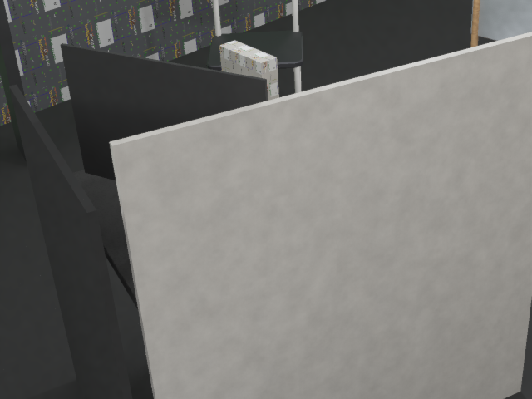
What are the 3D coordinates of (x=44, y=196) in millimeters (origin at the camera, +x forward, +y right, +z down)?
(2299, -585, -8)

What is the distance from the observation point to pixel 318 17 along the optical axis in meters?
5.755

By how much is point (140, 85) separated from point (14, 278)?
164.5 cm

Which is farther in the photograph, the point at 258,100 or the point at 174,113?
the point at 174,113

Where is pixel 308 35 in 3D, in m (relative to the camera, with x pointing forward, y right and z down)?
(5.488, 0.270, -1.035)

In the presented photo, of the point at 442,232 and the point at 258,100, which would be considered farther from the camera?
the point at 442,232

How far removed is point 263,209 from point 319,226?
0.167 metres

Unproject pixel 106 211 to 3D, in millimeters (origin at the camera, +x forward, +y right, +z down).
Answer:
(2320, -424, 32)

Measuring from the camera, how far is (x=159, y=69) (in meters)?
1.965

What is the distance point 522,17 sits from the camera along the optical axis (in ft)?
10.945

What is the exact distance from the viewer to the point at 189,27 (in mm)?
5280

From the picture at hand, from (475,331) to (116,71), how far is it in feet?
4.057

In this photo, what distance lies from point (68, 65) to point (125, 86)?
6.85 inches

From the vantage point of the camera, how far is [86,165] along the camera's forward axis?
225.3cm

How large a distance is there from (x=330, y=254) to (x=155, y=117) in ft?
1.730

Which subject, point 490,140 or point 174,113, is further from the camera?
point 490,140

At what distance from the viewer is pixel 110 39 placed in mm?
4915

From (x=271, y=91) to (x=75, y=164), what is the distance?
1.984 m

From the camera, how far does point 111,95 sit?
6.832 ft

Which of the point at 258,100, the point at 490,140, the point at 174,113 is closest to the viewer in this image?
the point at 258,100

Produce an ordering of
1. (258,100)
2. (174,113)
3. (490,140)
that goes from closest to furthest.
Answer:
(258,100)
(174,113)
(490,140)

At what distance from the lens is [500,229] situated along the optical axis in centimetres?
232.2

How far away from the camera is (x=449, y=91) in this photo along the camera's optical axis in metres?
2.026
